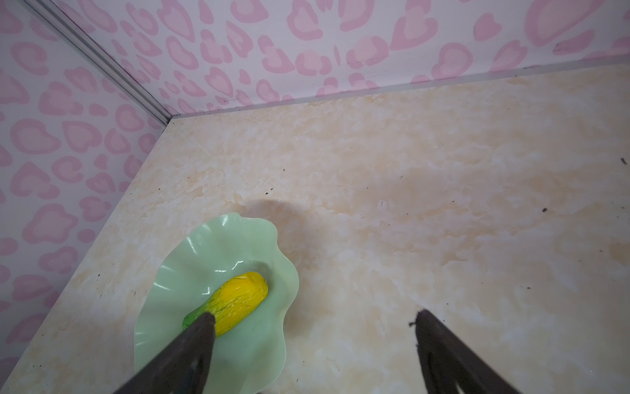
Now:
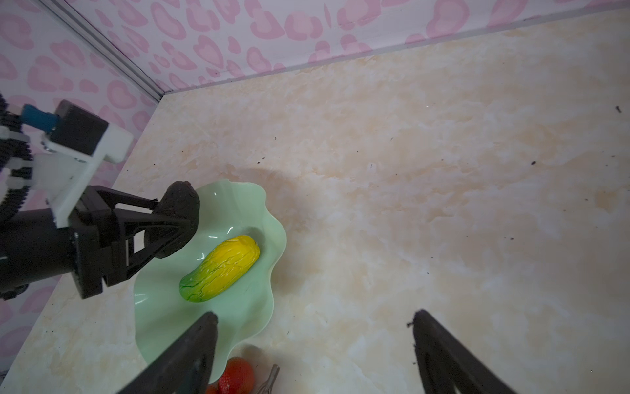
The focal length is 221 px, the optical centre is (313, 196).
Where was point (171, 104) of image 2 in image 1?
[179, 129]
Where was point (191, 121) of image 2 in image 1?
[198, 147]
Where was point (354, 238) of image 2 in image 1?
[366, 279]
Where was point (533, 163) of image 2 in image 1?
[544, 210]
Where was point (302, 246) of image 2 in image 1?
[312, 285]
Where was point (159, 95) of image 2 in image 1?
[167, 118]
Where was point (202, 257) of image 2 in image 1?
[208, 292]
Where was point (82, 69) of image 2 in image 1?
[94, 94]
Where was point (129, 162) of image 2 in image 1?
[133, 185]
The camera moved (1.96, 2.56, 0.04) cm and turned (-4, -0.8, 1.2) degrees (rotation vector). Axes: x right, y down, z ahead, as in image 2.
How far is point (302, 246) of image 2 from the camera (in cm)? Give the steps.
Match in image 1: (312, 285)
Lens distortion: small, but non-square pixels can throw off triangulation
Depth by eye ≈ 30.2 cm
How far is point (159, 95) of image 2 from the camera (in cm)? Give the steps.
Match in image 1: (167, 118)
Lens distortion: small
With the camera's turn undone = (167, 118) rotated by (4, 0.8, -1.2) degrees = (166, 104)
Disparity in y = 104 − 95 = 9 px, too small to triangulate
Depth by eye ≈ 69.8 cm
